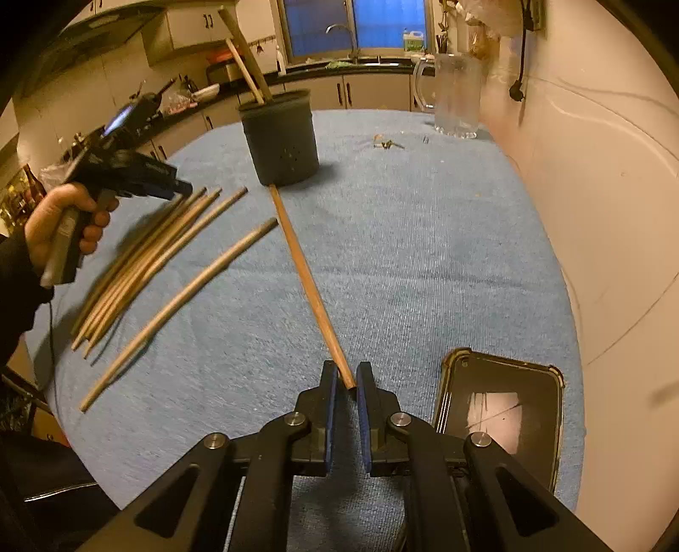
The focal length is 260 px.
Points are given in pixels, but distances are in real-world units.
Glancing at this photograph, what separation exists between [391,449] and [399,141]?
1.258ft

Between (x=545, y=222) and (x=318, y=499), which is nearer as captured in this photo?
(x=318, y=499)

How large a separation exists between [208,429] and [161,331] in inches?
3.52

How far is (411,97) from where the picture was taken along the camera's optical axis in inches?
41.67

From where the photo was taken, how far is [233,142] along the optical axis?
1.370 feet

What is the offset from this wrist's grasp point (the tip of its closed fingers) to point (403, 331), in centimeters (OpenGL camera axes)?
(3.3, 1.8, -1.7)

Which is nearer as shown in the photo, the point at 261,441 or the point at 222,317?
the point at 261,441

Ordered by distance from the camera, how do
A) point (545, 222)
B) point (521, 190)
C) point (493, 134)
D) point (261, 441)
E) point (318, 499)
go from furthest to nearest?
1. point (493, 134)
2. point (545, 222)
3. point (521, 190)
4. point (318, 499)
5. point (261, 441)

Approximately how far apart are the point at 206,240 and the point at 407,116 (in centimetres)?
44.5

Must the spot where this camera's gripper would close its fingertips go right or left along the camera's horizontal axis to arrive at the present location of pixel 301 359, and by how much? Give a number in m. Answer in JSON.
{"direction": "left", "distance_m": 0.024}

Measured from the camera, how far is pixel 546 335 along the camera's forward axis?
13.2cm

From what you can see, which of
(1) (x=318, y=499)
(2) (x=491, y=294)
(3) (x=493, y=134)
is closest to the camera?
(1) (x=318, y=499)

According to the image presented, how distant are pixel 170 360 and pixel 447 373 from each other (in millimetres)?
172

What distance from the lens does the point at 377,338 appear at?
14.5 cm

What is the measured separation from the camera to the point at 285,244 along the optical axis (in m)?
0.202

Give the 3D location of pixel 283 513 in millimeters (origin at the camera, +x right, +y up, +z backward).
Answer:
(-13, -45, -40)

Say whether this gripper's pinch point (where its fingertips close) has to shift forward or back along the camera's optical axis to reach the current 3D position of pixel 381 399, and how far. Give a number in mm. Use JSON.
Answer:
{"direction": "back", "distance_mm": 41}

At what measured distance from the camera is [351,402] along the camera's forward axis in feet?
0.410

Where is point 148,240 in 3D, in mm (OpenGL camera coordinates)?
(-226, 68, -234)

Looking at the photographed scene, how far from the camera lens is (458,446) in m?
0.062

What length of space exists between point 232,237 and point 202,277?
2.11 inches

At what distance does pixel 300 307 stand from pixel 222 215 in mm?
160

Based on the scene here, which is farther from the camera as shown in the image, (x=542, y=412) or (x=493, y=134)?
(x=493, y=134)

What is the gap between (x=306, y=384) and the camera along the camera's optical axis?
0.132 metres

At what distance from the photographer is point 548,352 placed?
125 millimetres

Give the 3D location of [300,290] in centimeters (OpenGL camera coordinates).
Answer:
(-2.9, 0.6, -17.2)

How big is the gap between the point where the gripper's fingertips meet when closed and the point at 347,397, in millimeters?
13
